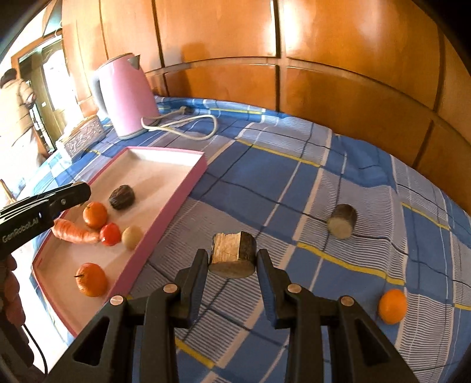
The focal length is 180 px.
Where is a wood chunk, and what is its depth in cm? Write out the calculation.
Location: (232, 255)
Opposite edges: (210, 253), (255, 256)
Apparent size = √((255 − 210)² + (256 − 253)²) = 45 px
Real size ≈ 3.0 cm
Distance from the camera = focal length × real size ÷ apparent size = 180 × 3.0 ÷ 45 = 12.0 cm
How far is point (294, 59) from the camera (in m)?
0.286
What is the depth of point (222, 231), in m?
0.211
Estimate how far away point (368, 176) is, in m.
0.250
